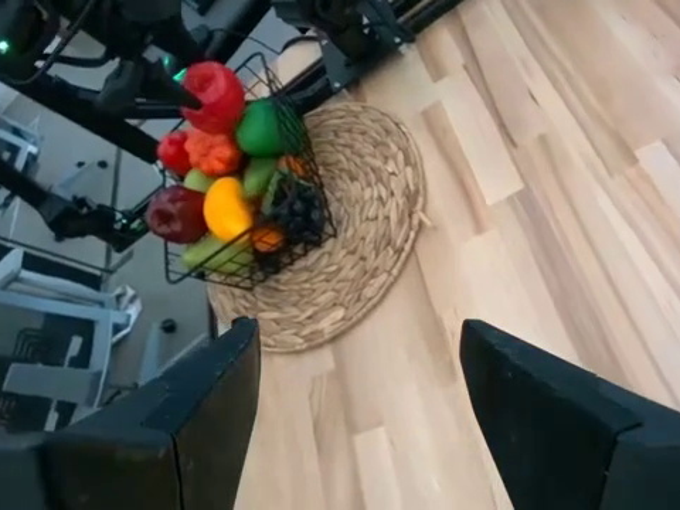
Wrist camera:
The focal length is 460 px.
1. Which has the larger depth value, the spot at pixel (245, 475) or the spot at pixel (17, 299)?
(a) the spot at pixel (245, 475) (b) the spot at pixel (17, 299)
b
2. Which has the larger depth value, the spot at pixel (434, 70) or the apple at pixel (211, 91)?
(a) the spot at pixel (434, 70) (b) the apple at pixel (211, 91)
a
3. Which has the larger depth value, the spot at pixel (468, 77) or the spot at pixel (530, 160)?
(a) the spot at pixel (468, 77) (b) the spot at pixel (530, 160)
a
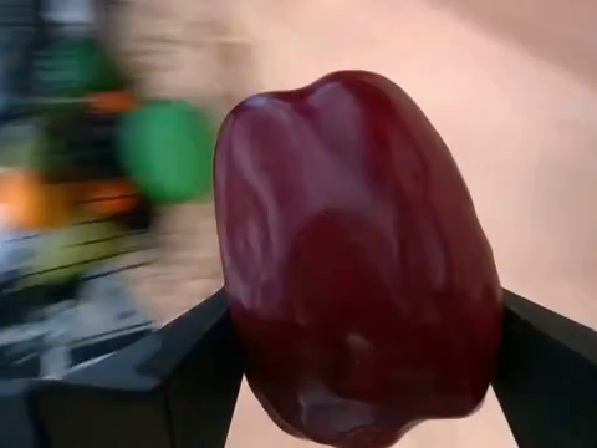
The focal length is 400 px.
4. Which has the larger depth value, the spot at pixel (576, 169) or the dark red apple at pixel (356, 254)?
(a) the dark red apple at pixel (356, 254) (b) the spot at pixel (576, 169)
b
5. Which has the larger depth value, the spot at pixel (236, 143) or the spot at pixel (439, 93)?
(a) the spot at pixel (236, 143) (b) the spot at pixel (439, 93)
b
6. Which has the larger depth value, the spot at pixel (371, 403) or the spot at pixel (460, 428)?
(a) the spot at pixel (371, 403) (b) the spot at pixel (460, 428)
b
